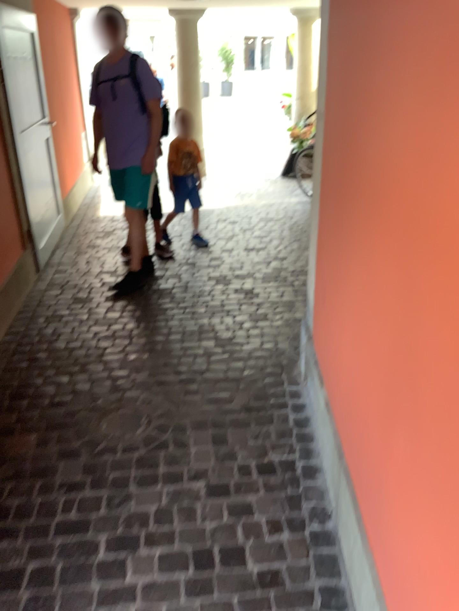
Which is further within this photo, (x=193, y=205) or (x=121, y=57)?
(x=193, y=205)

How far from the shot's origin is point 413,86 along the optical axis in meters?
0.98

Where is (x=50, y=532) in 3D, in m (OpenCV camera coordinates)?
(-0.61, 0.80, 1.75)

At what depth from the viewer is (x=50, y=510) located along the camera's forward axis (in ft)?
6.01

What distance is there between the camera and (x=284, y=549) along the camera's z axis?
1687 millimetres

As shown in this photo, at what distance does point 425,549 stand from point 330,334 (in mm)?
974

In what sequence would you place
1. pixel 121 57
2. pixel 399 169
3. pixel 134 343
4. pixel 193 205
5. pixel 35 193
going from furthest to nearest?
pixel 193 205 → pixel 35 193 → pixel 121 57 → pixel 134 343 → pixel 399 169

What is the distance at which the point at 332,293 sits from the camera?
1805 mm

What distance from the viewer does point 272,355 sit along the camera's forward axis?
2836 millimetres

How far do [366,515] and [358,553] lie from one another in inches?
7.3

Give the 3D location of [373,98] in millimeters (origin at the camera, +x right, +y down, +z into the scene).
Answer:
(352, -491, 1252)

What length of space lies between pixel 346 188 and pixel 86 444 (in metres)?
1.47

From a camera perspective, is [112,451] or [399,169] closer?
[399,169]

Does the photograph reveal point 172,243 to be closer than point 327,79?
No

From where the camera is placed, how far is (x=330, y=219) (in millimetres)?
1829

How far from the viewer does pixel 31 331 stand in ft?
10.2

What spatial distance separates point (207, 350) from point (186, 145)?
89.6 inches

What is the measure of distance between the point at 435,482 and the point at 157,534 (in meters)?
1.14

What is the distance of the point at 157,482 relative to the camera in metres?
1.96

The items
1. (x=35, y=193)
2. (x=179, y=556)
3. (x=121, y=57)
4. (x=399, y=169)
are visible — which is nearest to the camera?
(x=399, y=169)

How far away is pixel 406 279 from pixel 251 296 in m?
2.54

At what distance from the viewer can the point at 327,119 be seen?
1.80m

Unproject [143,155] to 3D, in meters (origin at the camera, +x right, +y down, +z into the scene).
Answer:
(-0.56, -0.95, 3.38)
